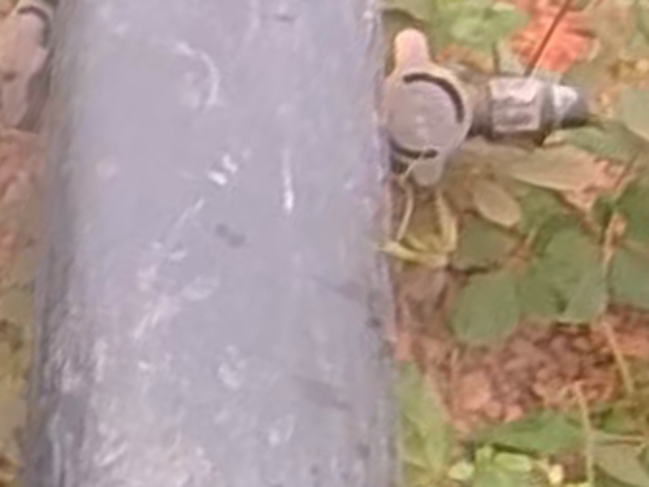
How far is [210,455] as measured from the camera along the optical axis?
0.369 meters

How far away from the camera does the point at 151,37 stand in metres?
0.440

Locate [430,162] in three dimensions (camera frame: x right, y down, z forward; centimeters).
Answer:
(3.3, -2.5, 48.3)

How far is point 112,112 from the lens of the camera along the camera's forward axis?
421 mm

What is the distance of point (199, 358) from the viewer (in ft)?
1.259

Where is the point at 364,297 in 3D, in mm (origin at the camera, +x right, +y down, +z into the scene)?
(11, 15, 413)

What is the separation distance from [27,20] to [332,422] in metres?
0.183

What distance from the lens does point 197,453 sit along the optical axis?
0.368m

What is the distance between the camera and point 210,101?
0.434 metres

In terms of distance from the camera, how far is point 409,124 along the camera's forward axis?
48.0 centimetres

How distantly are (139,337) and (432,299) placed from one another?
24.5 cm

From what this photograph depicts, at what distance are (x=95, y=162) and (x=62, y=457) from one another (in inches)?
3.50

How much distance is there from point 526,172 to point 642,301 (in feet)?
0.335

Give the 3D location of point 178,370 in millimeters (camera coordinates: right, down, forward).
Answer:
(-37, 32, 380)

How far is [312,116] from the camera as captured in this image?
1.448ft

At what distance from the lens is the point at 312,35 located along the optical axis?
0.463 metres
